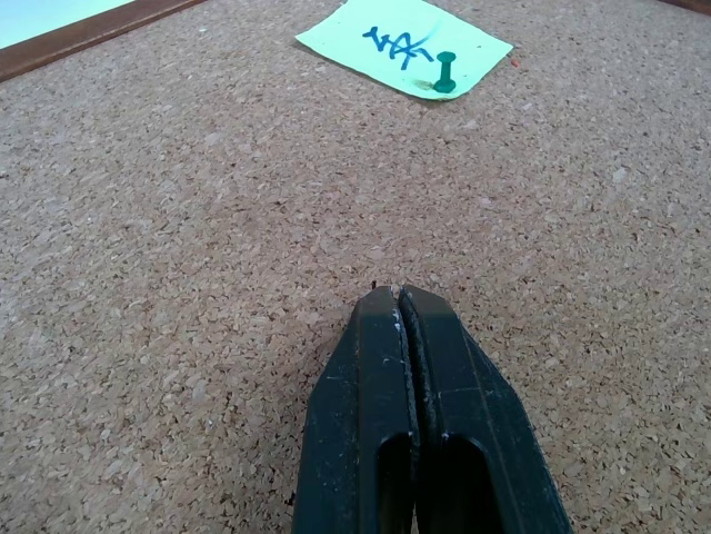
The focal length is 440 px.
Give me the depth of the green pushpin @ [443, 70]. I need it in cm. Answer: 16.8 centimetres.
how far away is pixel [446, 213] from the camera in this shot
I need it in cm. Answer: 12.6 centimetres.
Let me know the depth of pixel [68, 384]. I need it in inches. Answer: 3.7 inches.
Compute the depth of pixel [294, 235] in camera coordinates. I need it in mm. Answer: 120 millimetres.
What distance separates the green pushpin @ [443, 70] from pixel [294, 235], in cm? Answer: 9.8 centimetres.
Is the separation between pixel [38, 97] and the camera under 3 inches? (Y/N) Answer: N.
